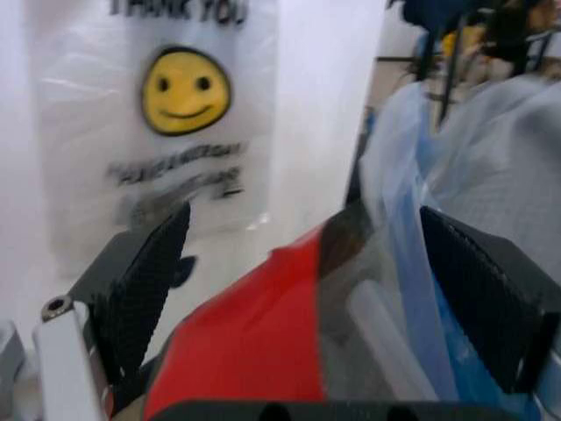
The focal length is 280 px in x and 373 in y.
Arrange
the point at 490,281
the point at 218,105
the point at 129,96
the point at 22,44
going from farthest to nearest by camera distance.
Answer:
the point at 218,105
the point at 129,96
the point at 22,44
the point at 490,281

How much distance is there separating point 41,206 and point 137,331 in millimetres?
322

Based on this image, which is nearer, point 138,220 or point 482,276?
point 482,276

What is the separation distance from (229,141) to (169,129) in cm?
9.6

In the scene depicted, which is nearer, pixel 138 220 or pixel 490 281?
pixel 490 281

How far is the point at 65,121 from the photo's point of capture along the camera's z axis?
11.69 inches

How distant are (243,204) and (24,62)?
1.065 ft

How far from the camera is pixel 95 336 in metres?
0.073

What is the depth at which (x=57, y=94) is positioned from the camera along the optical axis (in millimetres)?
285

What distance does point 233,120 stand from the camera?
435 mm

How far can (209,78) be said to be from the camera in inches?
15.38

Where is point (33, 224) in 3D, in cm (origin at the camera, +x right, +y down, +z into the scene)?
(-27.7, 0.9, 31.6)

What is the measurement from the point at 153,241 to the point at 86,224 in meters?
0.320

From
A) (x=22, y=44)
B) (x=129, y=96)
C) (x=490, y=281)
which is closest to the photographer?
(x=490, y=281)

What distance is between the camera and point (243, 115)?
1.460 ft

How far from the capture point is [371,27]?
631mm

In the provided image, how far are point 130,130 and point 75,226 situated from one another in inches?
4.36

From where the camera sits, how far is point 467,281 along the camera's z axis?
0.093 meters

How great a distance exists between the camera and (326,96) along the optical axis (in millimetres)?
608

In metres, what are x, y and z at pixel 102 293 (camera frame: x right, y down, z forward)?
(-0.047, 0.016, 0.075)

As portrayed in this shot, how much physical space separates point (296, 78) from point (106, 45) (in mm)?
318

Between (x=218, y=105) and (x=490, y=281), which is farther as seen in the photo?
(x=218, y=105)

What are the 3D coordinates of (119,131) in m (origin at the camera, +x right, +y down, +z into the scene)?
(-0.189, -0.072, 0.332)
